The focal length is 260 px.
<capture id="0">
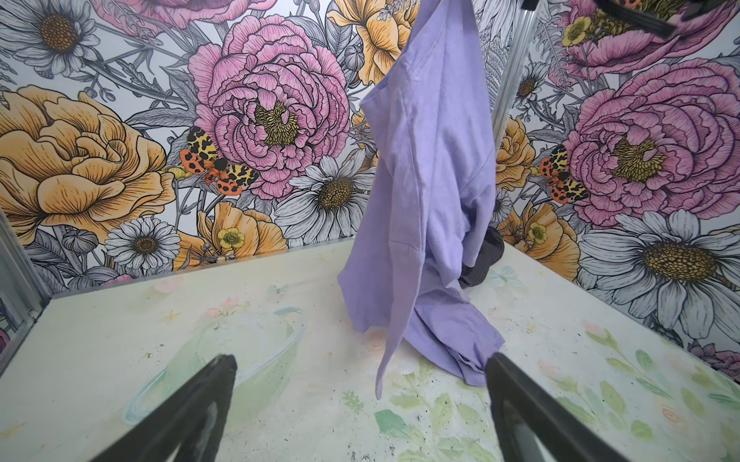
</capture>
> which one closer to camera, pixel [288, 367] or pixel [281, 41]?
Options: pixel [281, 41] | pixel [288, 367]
pixel [288, 367]
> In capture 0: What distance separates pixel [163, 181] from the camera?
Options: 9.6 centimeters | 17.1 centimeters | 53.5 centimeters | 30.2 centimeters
53.5 centimeters
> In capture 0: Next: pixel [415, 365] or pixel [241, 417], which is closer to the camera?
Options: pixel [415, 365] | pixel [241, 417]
pixel [241, 417]
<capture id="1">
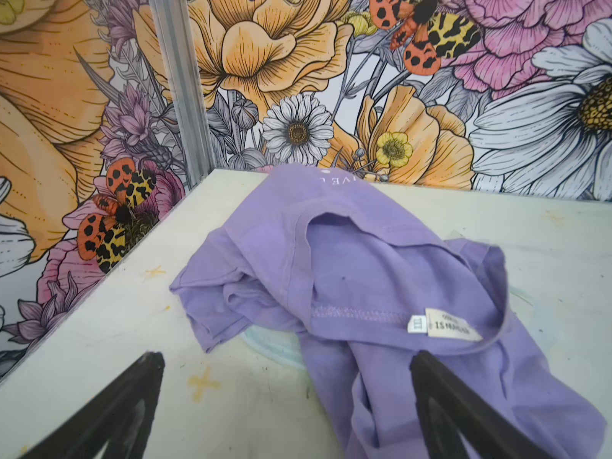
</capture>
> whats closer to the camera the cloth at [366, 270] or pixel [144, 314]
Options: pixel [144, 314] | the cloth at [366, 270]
the cloth at [366, 270]
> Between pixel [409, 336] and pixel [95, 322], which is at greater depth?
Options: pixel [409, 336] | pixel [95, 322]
pixel [95, 322]
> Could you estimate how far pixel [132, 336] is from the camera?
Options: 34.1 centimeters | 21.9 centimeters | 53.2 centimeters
21.9 centimeters
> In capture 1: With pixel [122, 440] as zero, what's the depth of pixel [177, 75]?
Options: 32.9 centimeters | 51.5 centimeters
32.9 centimeters
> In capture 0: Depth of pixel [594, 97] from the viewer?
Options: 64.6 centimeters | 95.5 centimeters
64.6 centimeters
